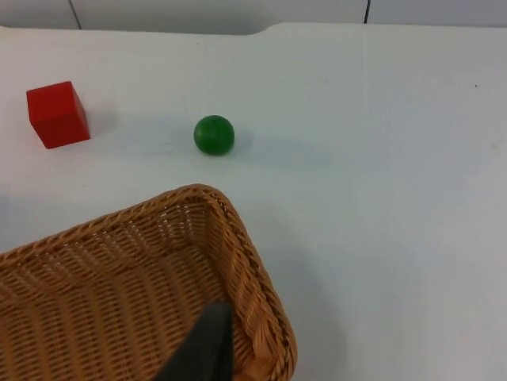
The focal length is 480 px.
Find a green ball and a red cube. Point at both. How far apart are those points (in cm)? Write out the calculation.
Green ball: pixel (215, 133), depth ≈ 51.8 cm
Red cube: pixel (58, 113), depth ≈ 51.8 cm
Offset in the image plane ≈ 16.8 cm
Depth offset = 51.8 − 51.8 = 0.0 cm
Distance = √(offset in the image plane² + depth offset²) = √(16.8² + 0.0²) = 16.8 cm
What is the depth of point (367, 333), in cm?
43.1
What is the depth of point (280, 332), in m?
0.369
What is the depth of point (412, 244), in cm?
47.7
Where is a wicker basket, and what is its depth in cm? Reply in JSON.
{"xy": [238, 230], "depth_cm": 41.7}
